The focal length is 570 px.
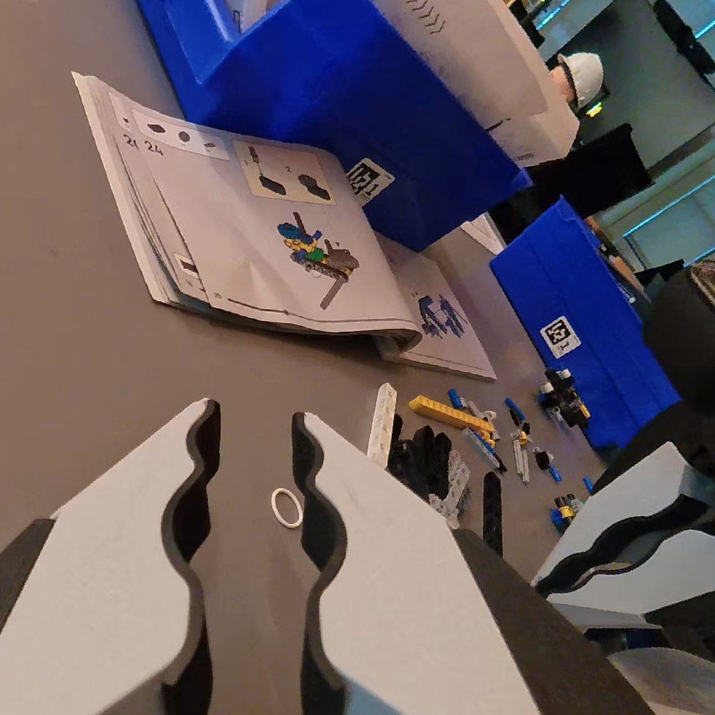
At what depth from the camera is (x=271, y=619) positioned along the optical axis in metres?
0.174

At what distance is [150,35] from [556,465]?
45.4 centimetres

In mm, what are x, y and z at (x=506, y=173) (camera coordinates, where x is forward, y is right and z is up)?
(481, 102, 126)

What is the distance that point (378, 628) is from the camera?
0.072 meters

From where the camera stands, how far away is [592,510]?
26.7cm

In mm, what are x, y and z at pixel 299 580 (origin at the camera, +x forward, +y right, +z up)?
(196, -22, -83)

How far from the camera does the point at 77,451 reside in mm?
153

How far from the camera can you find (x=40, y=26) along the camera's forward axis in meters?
0.270

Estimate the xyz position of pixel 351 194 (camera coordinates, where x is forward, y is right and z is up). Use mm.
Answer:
(379, -9, 93)

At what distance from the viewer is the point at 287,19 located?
0.960ft

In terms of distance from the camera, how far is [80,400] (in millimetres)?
165

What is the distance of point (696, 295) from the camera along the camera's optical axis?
0.168 meters

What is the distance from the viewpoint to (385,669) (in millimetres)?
66
